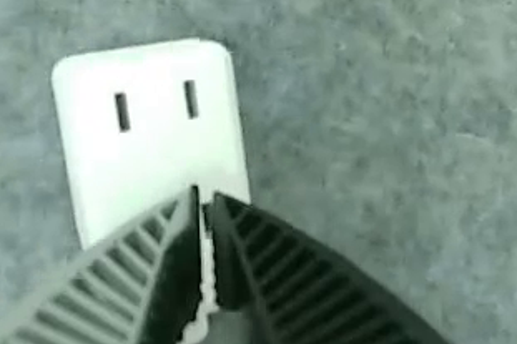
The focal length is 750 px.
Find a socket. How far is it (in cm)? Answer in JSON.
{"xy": [152, 122], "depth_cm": 13.6}
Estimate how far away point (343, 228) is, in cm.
16.6
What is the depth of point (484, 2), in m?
0.186
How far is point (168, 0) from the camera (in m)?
0.157
